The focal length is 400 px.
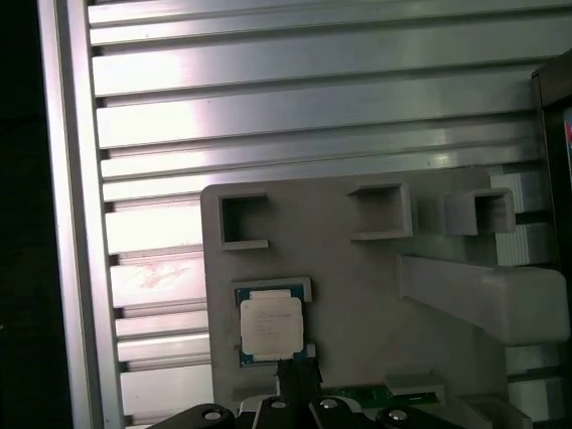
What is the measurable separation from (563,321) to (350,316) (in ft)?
0.497

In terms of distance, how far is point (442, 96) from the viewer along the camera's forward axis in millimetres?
311

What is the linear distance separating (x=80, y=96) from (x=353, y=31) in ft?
0.704

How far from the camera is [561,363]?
307 mm

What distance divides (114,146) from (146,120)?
31 millimetres

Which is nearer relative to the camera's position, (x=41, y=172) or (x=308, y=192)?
(x=308, y=192)

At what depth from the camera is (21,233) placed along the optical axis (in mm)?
1085

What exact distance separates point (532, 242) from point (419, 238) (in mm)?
91

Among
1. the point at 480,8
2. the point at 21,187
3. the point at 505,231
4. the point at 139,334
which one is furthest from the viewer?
the point at 21,187

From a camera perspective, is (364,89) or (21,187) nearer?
(364,89)

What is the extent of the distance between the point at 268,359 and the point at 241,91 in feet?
0.646

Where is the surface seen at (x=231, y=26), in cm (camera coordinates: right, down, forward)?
(-4.2, -14.4, 30.4)

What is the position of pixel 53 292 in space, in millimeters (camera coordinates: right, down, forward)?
(-650, 219, 1083)

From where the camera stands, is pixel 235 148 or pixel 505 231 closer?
pixel 505 231

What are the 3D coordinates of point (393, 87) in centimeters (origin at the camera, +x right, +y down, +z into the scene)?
(8.2, -9.7, 30.9)

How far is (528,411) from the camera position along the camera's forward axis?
0.305 metres

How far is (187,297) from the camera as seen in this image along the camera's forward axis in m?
0.293

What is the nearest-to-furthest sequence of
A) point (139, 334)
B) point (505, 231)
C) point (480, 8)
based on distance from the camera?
point (505, 231), point (139, 334), point (480, 8)

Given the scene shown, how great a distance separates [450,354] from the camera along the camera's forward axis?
0.297 meters

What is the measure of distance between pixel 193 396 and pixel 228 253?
0.357 feet

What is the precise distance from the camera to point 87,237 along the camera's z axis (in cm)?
29.2

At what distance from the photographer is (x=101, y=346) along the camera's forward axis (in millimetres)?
288

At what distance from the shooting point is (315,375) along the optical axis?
0.470ft
